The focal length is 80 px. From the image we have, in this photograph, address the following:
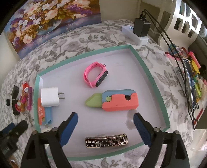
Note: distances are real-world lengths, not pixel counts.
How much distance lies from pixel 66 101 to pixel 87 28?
35.0 cm

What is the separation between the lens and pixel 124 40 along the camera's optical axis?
241 millimetres

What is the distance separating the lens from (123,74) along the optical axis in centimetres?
18.7

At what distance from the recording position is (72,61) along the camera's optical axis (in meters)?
0.19

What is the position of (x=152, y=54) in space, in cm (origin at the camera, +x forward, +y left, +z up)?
(21.6, -16.1, 12.3)

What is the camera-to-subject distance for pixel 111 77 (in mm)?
186

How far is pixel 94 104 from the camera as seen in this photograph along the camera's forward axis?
152 mm

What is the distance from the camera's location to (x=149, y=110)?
156 mm

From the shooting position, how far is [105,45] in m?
0.23

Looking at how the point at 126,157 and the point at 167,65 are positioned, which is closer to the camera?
the point at 126,157

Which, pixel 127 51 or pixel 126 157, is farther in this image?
pixel 127 51

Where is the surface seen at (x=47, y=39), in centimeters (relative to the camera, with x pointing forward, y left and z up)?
(28.9, 32.7, 29.2)

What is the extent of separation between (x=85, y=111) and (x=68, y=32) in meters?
0.39

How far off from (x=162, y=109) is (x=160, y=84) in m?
0.08

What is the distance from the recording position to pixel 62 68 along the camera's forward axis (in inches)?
7.74

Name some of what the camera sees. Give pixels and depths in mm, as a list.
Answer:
- flat gold-and-black Greek-key metal bar [106,141]: 125 mm

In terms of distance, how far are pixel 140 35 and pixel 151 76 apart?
166mm
